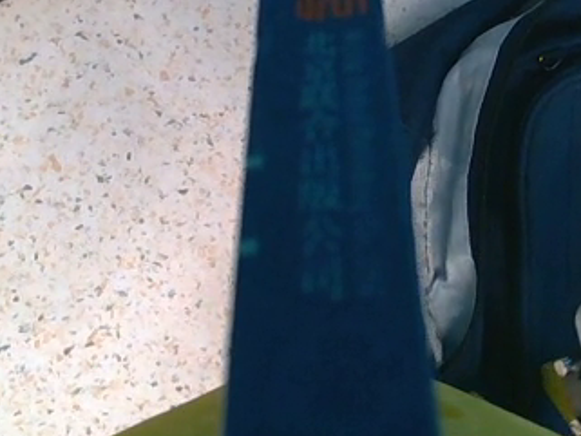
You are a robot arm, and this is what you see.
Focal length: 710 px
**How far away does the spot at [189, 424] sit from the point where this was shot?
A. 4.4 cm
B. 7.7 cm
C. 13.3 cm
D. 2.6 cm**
B

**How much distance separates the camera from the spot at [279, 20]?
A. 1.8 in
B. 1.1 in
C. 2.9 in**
C

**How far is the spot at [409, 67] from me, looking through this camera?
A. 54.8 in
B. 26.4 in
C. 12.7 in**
C

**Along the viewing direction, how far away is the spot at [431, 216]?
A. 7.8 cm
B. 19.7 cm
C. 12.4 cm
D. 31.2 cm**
D

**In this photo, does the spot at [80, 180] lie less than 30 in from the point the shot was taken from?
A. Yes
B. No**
A

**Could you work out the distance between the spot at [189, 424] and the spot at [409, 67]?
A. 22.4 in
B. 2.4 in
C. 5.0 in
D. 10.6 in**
D

